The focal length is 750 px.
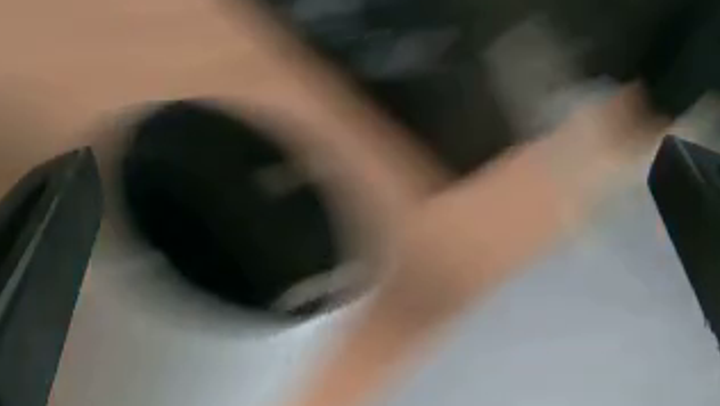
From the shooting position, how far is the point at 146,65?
692mm

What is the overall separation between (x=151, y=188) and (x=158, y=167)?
14mm

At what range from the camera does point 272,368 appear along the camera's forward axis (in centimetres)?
33.2

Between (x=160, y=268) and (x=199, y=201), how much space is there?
48 millimetres

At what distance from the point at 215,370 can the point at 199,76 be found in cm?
45.5

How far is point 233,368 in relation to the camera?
322mm

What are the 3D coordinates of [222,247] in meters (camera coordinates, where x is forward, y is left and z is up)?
(0.332, 0.062, -0.020)

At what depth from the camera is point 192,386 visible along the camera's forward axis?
32.9 centimetres

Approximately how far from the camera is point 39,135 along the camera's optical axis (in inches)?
22.79

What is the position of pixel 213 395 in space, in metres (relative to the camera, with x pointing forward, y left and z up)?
(0.338, 0.068, -0.089)

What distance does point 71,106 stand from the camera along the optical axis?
0.621 m

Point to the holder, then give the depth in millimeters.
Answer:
(190,329), 295 millimeters

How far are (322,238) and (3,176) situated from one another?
0.295m

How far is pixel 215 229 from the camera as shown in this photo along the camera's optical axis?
0.337 m

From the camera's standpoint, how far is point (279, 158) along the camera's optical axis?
390mm
